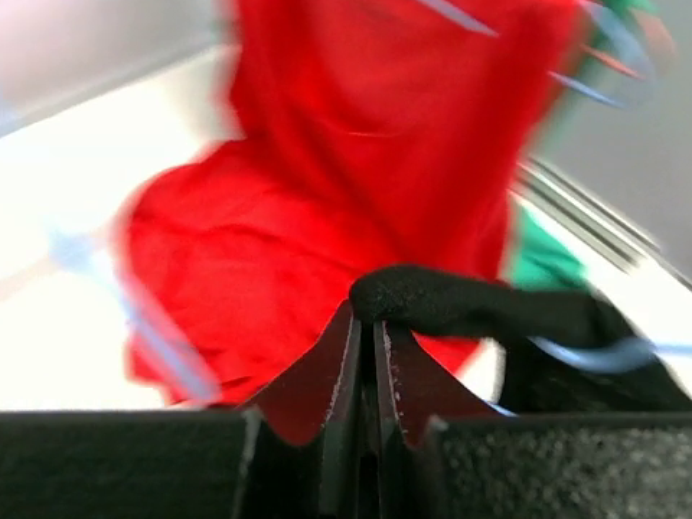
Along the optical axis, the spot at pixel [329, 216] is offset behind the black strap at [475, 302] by 42.5 cm.
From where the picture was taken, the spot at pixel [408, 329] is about 12.6 cm away.
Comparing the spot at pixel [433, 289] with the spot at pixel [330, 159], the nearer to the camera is the spot at pixel [433, 289].
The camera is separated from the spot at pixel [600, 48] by 36.4 cm.
